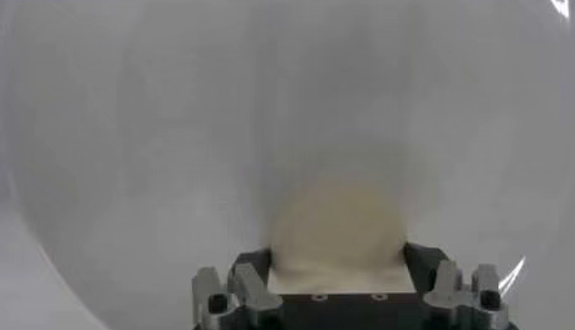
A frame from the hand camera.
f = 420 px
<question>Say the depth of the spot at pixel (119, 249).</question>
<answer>Maybe 216 mm.</answer>
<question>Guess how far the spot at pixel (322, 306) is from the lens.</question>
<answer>The camera is 159 mm from the spot at pixel (322, 306).</answer>
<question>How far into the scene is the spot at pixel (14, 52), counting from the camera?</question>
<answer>Approximately 183 mm.</answer>
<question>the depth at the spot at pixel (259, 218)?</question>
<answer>About 232 mm from the camera.</answer>
